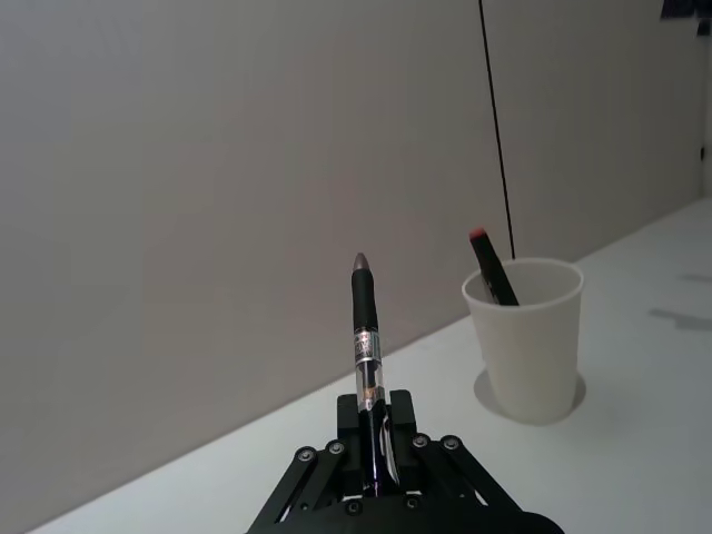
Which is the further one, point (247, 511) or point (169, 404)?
point (169, 404)

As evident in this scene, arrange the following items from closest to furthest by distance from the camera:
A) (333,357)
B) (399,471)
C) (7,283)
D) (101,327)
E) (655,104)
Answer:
(399,471)
(7,283)
(101,327)
(333,357)
(655,104)

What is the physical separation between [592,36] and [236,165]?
46.8cm

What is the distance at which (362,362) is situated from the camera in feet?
0.588

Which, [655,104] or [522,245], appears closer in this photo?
[522,245]

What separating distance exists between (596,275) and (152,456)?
0.542 meters

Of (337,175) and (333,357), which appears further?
(333,357)

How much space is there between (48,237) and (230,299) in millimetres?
148

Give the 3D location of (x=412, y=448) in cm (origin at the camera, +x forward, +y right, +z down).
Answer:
(14.4, 1.8, 6.2)

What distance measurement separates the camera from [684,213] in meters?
0.682

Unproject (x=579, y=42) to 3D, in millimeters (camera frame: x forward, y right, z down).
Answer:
(529, 270, -266)

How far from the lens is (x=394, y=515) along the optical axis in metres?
0.107

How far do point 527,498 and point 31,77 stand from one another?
1.470 feet

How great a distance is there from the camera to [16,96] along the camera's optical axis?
0.302 meters

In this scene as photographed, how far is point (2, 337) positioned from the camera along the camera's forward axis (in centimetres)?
32.4

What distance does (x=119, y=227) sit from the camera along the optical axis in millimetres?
347

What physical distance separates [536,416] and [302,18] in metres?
0.387

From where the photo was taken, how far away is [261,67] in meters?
0.373

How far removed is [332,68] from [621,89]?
1.370 ft

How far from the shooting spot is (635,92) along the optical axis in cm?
59.1

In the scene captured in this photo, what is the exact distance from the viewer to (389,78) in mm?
429

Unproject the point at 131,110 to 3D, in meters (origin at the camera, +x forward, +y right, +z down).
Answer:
(0.336, -0.175, -0.116)

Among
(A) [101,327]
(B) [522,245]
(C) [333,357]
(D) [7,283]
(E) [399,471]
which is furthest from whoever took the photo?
(B) [522,245]
